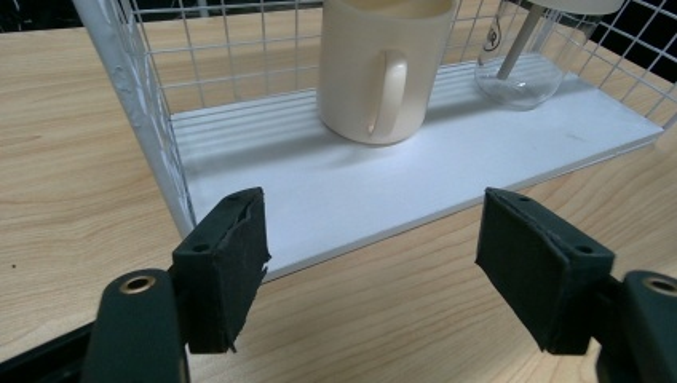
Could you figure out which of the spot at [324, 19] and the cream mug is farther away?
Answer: That's the spot at [324, 19].
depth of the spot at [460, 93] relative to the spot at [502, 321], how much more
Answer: by 12.0 cm
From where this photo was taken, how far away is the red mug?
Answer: The camera can't see the red mug from here.
